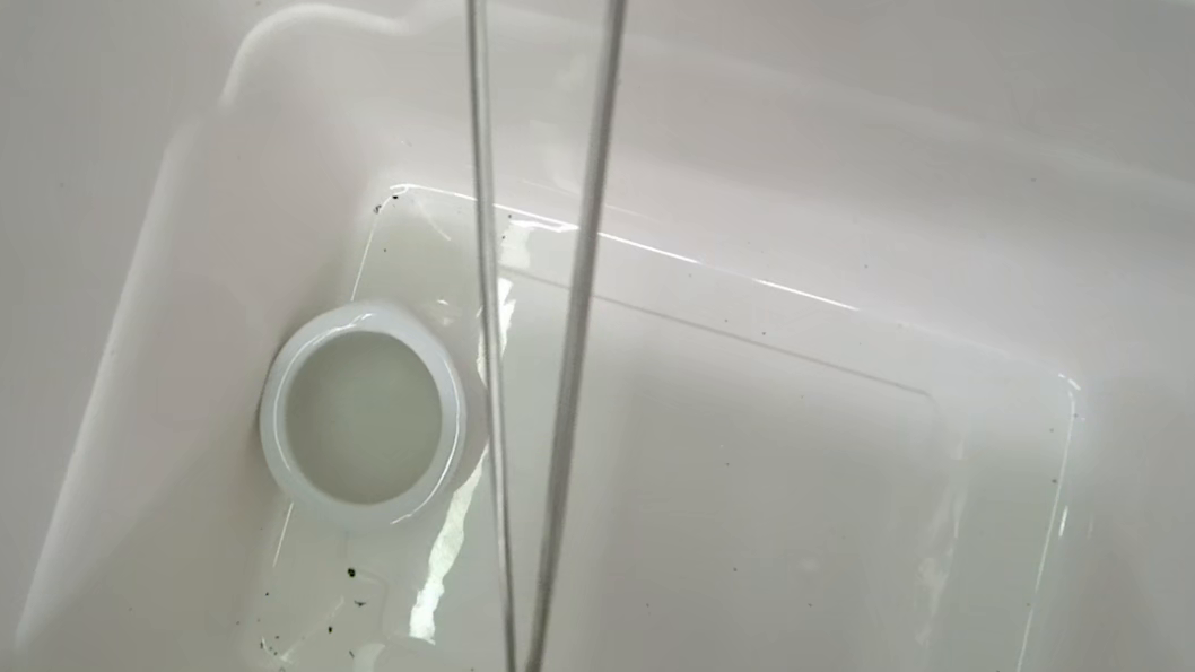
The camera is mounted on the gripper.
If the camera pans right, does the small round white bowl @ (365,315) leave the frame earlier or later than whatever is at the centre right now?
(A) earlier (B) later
A
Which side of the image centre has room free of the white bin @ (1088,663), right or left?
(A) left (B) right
A
